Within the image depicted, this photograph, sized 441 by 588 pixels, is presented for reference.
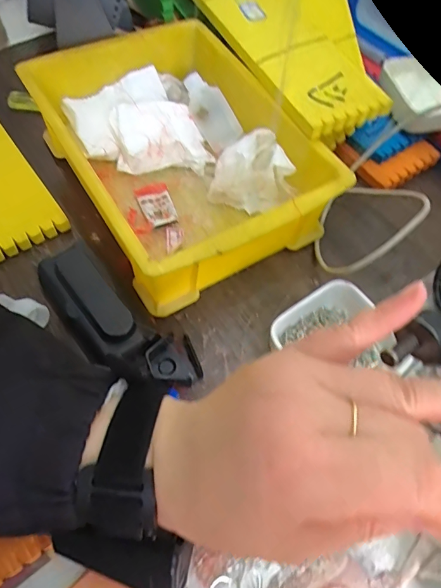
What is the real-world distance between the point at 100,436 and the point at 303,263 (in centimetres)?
23.5

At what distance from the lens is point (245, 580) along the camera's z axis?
24.6 cm

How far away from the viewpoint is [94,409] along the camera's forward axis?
202mm

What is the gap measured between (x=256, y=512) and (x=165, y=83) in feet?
1.29

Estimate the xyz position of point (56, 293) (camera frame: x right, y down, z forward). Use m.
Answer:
(-0.123, 0.000, 0.318)

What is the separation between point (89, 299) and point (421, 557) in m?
0.26

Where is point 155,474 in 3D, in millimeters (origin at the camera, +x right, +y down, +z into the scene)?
(-28, 79, 185)

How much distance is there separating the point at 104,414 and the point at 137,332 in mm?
104

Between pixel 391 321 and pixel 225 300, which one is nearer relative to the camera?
pixel 391 321

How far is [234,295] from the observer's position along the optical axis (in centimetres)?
35.2

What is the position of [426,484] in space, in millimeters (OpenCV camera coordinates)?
(64, 59, 131)

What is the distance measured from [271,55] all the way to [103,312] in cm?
27.3

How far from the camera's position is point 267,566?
249 mm

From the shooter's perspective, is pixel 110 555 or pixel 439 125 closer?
pixel 110 555

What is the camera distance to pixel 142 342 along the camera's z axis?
0.30 m

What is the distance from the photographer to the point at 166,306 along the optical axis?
327 mm

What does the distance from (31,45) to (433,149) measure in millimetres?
466

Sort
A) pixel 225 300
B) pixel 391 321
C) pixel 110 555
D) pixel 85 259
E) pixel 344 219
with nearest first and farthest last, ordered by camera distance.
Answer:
pixel 391 321, pixel 110 555, pixel 85 259, pixel 225 300, pixel 344 219

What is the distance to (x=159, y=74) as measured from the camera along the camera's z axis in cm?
41.3

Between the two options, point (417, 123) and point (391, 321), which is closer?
point (391, 321)

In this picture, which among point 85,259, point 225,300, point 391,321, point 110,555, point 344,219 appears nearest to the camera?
point 391,321

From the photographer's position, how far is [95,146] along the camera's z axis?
38.4 centimetres

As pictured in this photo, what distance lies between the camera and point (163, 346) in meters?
0.32
